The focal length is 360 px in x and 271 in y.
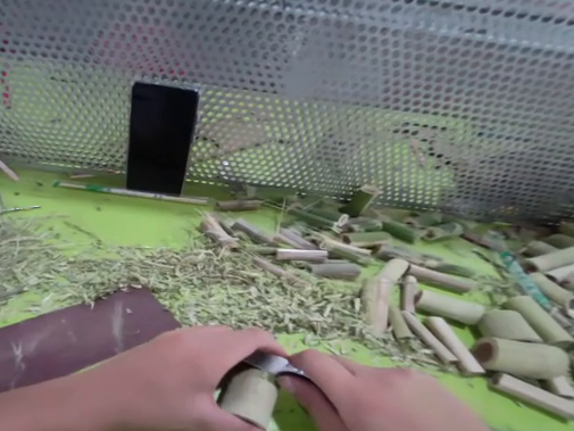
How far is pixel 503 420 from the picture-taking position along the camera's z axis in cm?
30.5

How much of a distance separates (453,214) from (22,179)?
1.984ft

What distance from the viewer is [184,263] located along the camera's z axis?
1.177ft

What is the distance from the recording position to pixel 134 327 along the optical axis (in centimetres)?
27.2

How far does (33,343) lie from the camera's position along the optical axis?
228 mm

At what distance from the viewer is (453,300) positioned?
40.4 cm

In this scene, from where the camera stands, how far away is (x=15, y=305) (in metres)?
0.253

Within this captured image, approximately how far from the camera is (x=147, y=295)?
1.017ft

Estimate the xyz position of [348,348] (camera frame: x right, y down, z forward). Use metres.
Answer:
(0.056, 0.158, 0.325)

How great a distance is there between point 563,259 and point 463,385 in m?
0.282

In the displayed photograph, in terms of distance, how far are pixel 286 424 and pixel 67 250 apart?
29.7 cm

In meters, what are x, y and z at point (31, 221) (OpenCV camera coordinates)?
(-0.287, 0.001, 0.363)

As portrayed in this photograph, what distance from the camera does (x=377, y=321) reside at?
36.0 cm

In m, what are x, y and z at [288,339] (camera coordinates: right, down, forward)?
(0.003, 0.146, 0.314)

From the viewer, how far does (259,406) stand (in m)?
0.215
